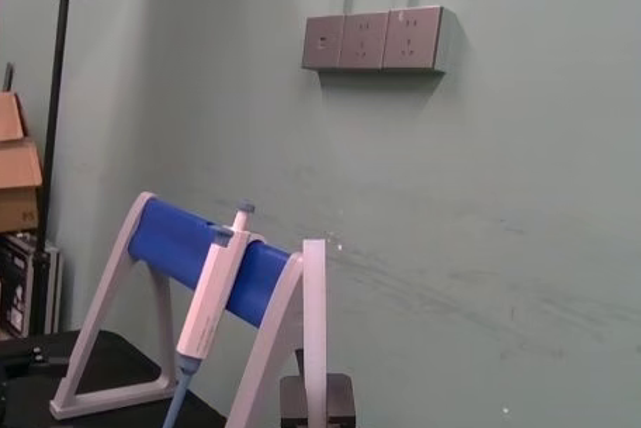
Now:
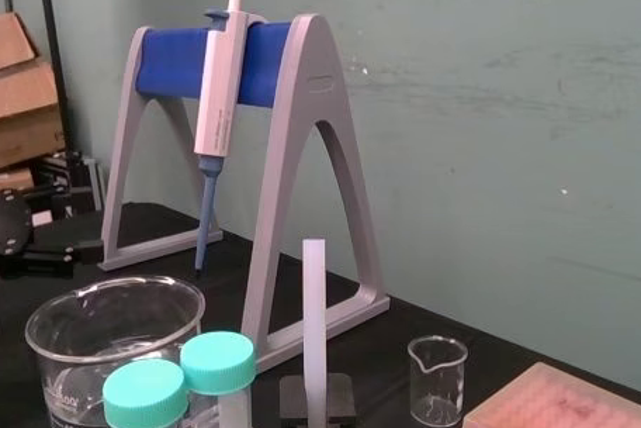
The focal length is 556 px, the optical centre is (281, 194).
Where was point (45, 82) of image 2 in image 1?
[27, 162]
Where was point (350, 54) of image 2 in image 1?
[329, 227]
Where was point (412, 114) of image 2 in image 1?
[377, 299]
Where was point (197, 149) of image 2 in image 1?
[180, 347]
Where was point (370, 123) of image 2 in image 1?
[336, 295]
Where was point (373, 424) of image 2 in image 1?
out of view
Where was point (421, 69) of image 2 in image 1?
[391, 261]
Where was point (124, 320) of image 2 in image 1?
out of view
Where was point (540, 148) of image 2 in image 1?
[488, 364]
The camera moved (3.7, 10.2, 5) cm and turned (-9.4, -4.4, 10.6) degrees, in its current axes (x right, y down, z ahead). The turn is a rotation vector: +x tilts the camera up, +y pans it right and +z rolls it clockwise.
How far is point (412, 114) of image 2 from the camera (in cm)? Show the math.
Same point in image 1: (377, 299)
Lens distortion: small
With the camera's turn undone = (377, 299) rotated by (9.4, 4.4, -10.6) degrees = (429, 185)
Shift in y = 185 - 114 = 71 px
Pixels from centre = 185 - 194 = -9 px
Depth = (focal length * move down - pixels from centre * move ahead) / shift = (556 * 10.2 - (-9) * 5) / 71 = (5671.2 - (-45)) / 71 = 5716.2 / 71 = 80.5 cm
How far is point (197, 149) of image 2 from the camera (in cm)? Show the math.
Same point in image 1: (180, 347)
Lens distortion: small
With the camera's turn undone = (180, 347) rotated by (9.4, 4.4, -10.6) degrees = (246, 263)
Shift in y = 263 - 149 = 114 px
Pixels from centre = 263 - 194 = 69 px
Depth = (focal length * move down - pixels from centre * move ahead) / shift = (556 * 10.2 - 69 * 5) / 114 = (5671.2 - 345) / 114 = 5326.2 / 114 = 46.7 cm
